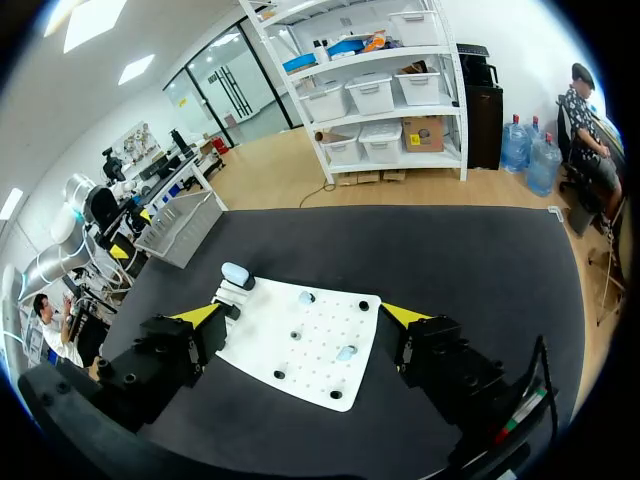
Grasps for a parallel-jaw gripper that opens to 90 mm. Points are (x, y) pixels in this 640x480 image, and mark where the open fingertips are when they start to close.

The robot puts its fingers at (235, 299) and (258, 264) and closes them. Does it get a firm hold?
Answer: Yes

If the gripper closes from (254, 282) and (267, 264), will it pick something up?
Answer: No

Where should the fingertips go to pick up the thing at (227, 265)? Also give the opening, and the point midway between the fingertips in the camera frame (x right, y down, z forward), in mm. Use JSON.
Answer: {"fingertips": [[234, 291], [248, 268]], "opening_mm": 47, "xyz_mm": [-113, 79, 345]}

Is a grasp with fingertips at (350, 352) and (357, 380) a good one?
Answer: No

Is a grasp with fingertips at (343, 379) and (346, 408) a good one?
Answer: No

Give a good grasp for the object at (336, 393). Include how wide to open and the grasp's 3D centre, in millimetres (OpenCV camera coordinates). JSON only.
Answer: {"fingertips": [[336, 382], [337, 407]], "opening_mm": 33, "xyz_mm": [34, 187, 191]}

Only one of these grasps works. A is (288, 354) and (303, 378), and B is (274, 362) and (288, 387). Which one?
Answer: B

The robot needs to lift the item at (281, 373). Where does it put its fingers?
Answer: [[271, 380], [290, 369]]

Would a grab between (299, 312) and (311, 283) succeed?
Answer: Yes

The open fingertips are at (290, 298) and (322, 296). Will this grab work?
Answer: No

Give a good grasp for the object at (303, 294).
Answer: [[302, 307], [311, 287]]

